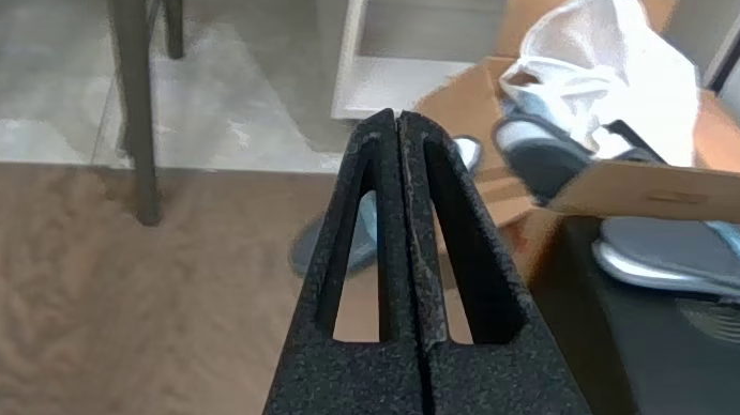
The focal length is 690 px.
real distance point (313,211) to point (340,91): 7.3 in
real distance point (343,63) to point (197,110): 12.8 in
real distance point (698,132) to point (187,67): 33.6 in
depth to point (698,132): 37.9 in
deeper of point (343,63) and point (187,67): point (187,67)
